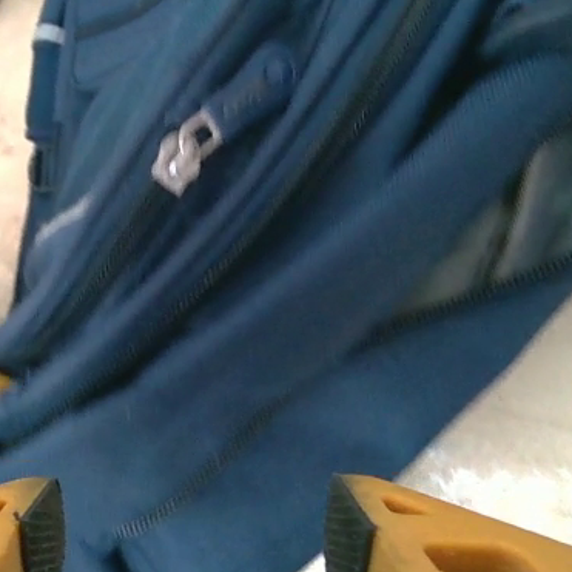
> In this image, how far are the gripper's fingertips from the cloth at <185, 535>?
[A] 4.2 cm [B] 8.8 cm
B
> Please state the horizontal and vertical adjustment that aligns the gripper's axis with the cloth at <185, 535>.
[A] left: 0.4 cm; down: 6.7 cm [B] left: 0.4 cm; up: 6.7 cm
A
